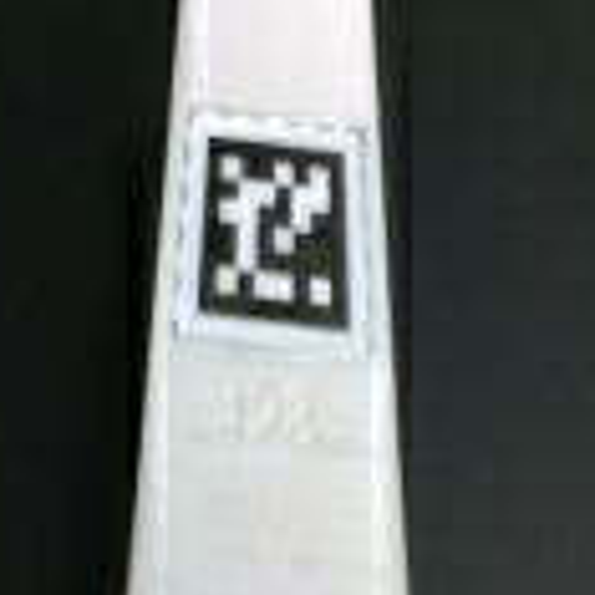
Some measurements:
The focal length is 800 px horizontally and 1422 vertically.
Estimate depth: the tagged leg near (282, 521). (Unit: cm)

8.7 cm

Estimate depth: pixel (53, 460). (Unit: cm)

12.4 cm

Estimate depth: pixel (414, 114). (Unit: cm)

16.9 cm

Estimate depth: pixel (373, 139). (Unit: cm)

11.6 cm

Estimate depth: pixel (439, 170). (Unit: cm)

16.2 cm

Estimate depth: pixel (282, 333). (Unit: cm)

9.9 cm

